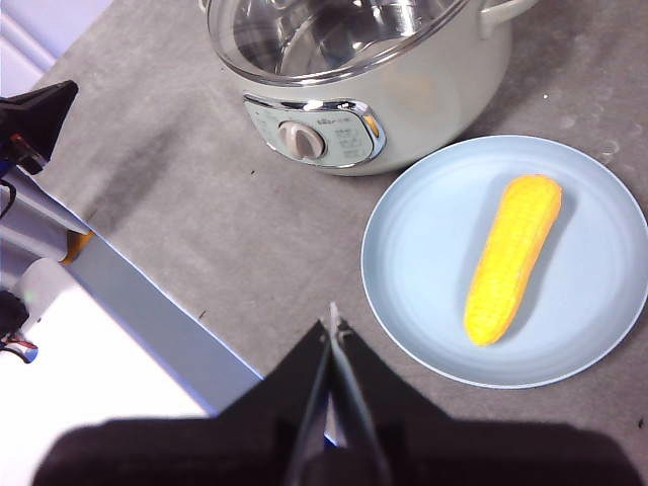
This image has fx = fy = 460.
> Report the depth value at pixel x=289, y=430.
Approximately 6.7 cm.
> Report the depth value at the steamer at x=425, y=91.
Approximately 33.1 cm.
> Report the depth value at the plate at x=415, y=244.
Approximately 38.0 cm.
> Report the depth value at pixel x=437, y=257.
Approximately 36.8 cm.
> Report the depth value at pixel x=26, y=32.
Approximately 116.6 cm.
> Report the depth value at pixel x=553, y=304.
Approximately 32.5 cm.
